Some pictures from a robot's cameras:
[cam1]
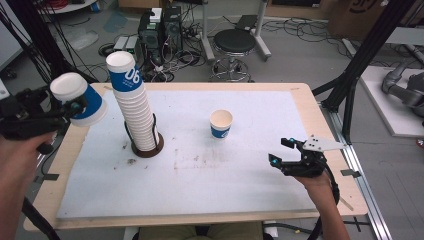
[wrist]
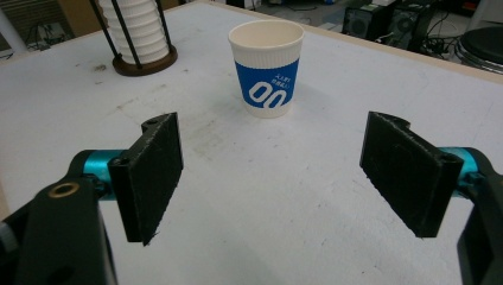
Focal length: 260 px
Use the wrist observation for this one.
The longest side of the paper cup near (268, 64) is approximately 0.109m.
